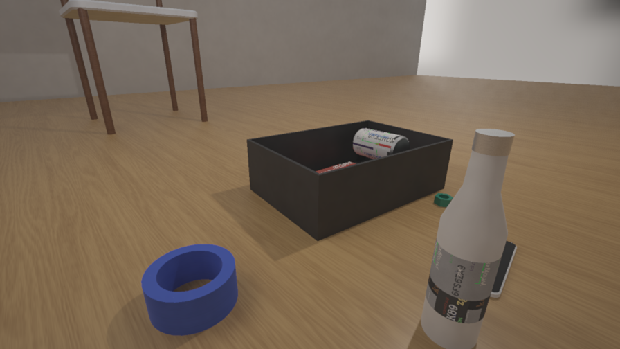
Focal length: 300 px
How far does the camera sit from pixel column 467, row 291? 29.4 cm
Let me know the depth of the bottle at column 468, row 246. 27.8 cm
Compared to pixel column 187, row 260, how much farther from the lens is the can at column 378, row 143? 26.3 cm
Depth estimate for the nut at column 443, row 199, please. 62.6 cm
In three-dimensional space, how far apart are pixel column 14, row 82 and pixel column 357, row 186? 249.0 cm
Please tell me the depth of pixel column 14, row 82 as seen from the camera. 192.8 cm
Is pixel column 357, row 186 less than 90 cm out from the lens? Yes
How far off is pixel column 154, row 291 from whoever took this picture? 33.4 cm
